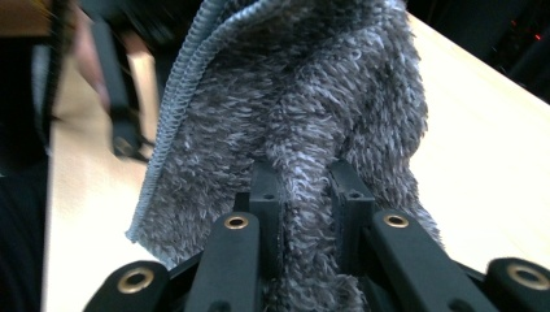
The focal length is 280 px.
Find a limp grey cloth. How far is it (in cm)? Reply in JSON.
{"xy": [295, 91], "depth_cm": 8.8}
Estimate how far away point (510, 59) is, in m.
1.30
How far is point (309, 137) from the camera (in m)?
0.09
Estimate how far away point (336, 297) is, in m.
0.09
